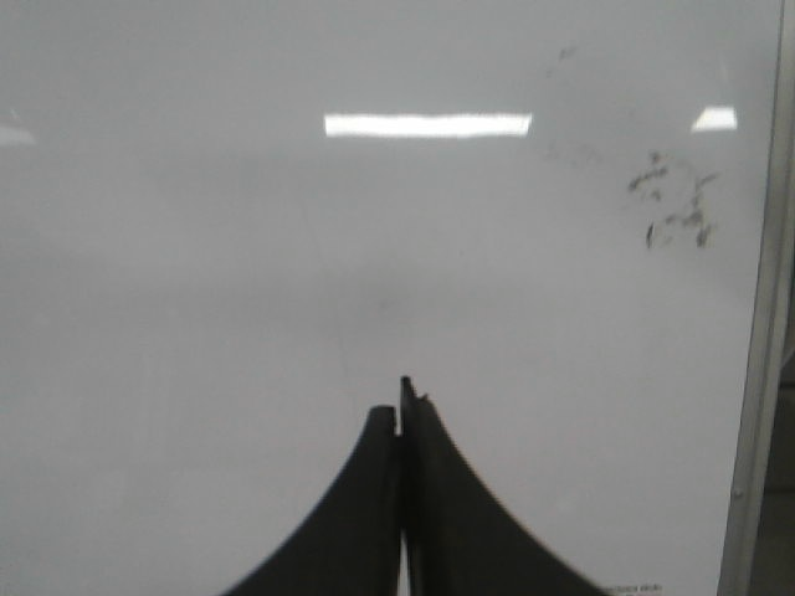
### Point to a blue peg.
This photo doesn't show any blue peg.

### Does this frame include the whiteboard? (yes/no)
Yes.

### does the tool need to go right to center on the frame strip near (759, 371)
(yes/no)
Yes.

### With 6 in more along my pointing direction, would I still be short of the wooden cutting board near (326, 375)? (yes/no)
I can't answer that: there isn't a wooden cutting board in the photo.

